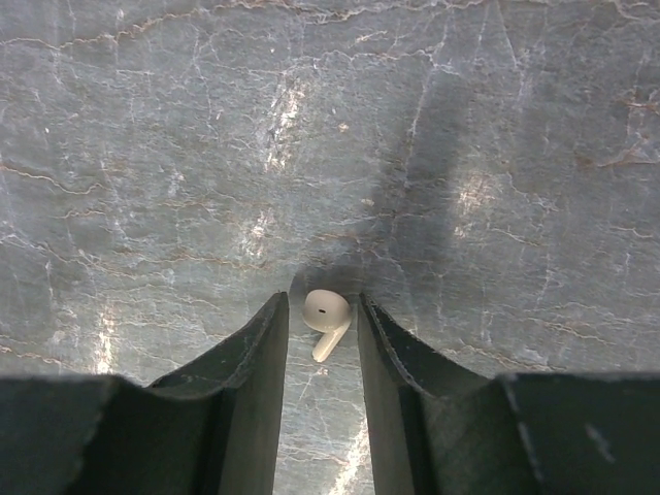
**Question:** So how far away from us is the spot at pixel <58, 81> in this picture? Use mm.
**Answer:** Around 149 millimetres

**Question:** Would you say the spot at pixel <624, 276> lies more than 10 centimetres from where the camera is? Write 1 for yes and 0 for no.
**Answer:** 1

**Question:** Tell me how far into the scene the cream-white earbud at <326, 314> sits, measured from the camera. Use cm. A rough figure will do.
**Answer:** Around 14 centimetres

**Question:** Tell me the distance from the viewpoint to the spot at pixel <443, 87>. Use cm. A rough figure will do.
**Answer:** Around 12 centimetres

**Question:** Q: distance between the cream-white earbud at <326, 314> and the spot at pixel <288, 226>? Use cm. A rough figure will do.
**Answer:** Around 3 centimetres

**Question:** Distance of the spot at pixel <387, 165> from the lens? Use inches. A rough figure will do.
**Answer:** Around 5 inches

